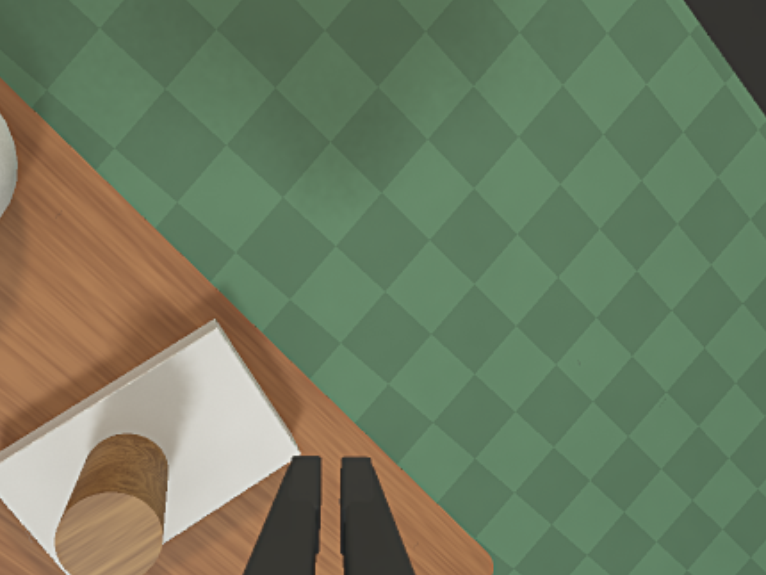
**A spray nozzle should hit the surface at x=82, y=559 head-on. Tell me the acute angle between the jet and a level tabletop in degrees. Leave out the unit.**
90

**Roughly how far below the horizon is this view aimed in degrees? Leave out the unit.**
72

